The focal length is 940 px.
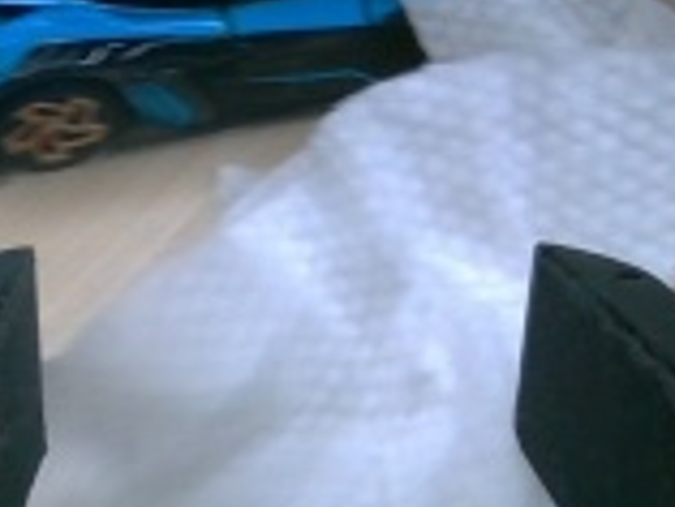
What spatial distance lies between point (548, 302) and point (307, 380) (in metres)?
0.05

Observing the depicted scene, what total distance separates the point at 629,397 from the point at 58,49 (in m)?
0.10

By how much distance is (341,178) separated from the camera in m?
0.15

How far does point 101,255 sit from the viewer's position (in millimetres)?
153

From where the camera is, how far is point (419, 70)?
0.525 feet

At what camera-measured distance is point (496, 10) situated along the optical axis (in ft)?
0.53

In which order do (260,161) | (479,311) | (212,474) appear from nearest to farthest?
(212,474), (479,311), (260,161)

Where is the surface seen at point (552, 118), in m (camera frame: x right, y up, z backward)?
(0.035, 0.022, -0.162)

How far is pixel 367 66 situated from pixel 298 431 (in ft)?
0.23

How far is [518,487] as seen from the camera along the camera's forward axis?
0.411ft

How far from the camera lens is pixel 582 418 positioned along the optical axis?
9.1 centimetres

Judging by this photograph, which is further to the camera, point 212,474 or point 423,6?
point 423,6

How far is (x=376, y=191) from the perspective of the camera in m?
0.15

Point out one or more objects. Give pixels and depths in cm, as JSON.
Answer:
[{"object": "white wipe", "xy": [401, 406], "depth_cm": 13.6}]

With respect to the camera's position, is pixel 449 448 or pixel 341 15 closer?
pixel 449 448

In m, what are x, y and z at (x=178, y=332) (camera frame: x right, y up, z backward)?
(-0.023, -0.011, -0.133)

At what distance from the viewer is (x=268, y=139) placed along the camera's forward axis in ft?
0.56

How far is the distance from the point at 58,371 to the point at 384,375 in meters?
0.05
